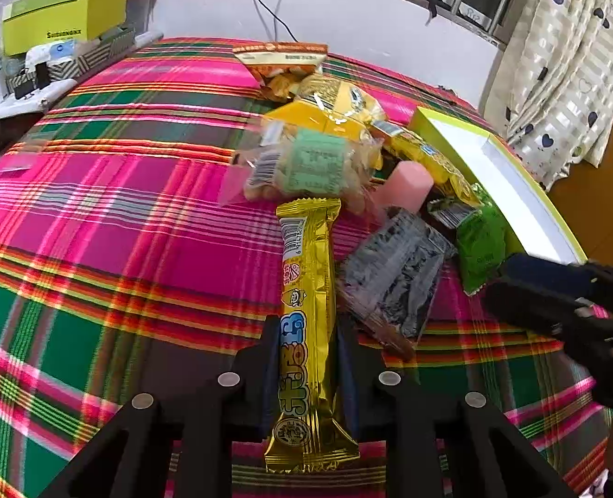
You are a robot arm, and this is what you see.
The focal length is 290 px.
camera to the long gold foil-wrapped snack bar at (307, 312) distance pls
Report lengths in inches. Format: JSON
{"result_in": 4.4}
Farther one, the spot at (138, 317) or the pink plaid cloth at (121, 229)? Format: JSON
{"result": "pink plaid cloth at (121, 229)"}
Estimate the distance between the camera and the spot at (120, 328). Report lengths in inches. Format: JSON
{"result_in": 4.6}
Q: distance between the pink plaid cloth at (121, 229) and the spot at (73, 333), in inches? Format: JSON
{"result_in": 2.8}
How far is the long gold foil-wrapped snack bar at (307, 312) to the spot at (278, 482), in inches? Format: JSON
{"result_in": 3.1}
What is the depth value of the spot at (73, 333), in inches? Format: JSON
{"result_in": 4.2}
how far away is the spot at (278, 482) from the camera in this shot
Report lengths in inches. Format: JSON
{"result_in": 3.6}
